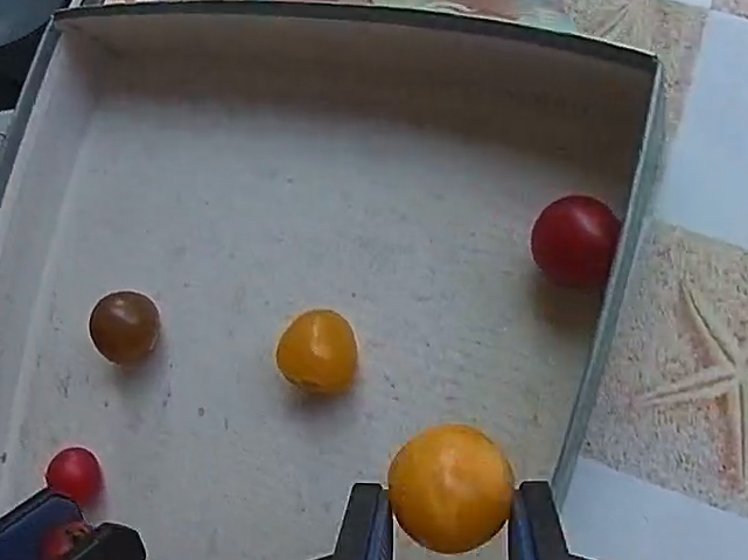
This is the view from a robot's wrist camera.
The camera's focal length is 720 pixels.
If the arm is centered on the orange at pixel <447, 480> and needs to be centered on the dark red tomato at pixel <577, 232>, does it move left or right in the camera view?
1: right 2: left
1
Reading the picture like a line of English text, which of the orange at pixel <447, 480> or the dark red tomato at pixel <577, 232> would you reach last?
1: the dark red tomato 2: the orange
1
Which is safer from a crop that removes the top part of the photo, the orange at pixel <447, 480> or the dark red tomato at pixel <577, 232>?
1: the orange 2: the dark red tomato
1
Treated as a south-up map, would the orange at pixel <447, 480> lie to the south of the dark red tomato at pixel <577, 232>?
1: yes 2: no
2
